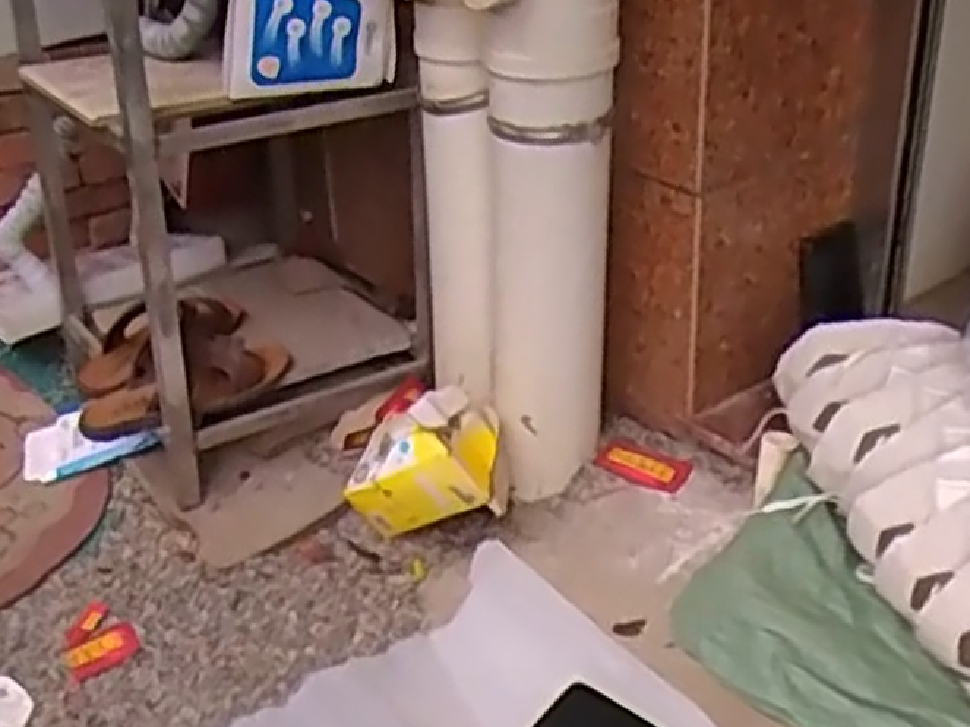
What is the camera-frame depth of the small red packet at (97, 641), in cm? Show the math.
Opposite edges: (126, 621), (73, 678)
Physical size across the view ≈ 7.8 cm
Size in the image = sqrt((126 - 73)^2 + (678 - 621)^2) = 78 px
Focal length ≈ 1160 px
Distance from the camera = focal length * physical size / size in the image = 1160 * 7.8 / 78 = 116.0 cm
